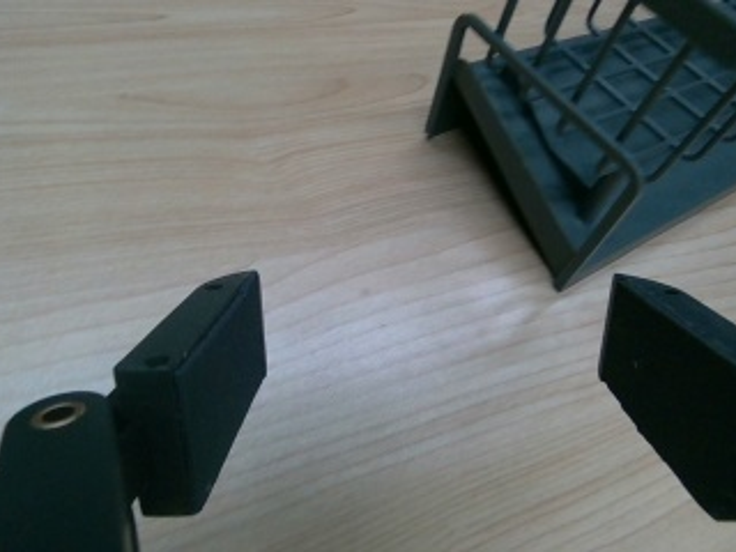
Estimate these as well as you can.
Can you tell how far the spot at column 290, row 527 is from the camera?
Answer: 13.9 centimeters
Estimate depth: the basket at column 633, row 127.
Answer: 16.2 centimeters
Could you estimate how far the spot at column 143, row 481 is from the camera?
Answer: 6.9 centimeters
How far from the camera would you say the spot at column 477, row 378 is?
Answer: 17.0 centimeters
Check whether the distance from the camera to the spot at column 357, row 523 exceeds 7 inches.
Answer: No
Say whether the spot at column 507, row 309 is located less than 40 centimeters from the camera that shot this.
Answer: Yes
